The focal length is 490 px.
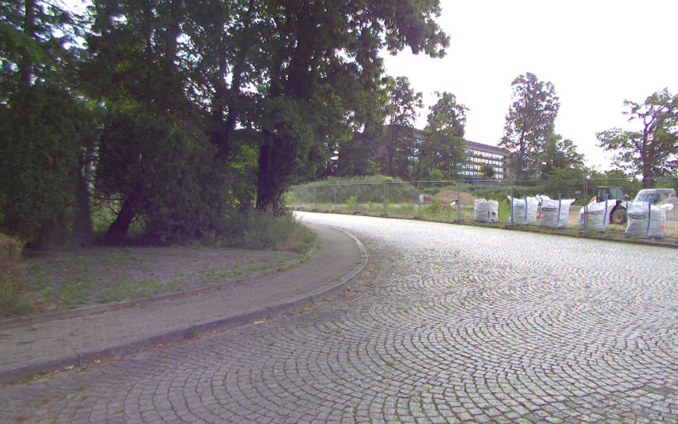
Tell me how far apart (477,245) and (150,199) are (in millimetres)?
8537

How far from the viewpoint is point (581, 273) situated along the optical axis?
30.9 ft

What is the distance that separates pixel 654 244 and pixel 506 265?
23.7 ft

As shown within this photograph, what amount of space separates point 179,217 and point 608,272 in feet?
31.5

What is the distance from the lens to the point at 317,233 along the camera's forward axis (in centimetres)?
1639

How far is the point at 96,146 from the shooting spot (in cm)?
1187

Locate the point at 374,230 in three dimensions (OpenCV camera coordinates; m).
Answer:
(1.32, 0.66, 18.69)

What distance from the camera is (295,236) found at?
1363 centimetres

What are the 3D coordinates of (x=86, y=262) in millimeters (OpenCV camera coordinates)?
(-4688, 901, 9118)

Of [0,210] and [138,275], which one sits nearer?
[138,275]

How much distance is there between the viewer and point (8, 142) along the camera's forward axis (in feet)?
28.7

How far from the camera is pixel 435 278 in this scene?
896cm

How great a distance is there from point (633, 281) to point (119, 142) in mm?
11129

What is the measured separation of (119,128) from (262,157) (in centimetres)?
898

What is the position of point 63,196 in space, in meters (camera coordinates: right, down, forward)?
(-5.50, -0.30, 9.75)

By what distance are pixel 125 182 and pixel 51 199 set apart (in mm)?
2257

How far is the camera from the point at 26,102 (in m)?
8.68

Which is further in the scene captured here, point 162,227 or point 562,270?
point 162,227

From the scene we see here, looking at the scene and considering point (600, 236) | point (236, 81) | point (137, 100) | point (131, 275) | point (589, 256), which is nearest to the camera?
point (131, 275)

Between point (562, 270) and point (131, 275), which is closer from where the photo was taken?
point (131, 275)

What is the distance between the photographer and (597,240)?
1527cm

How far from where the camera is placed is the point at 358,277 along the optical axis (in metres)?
9.36

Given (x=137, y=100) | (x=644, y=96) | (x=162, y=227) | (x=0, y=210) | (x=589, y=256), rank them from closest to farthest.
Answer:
(x=0, y=210) → (x=589, y=256) → (x=162, y=227) → (x=137, y=100) → (x=644, y=96)
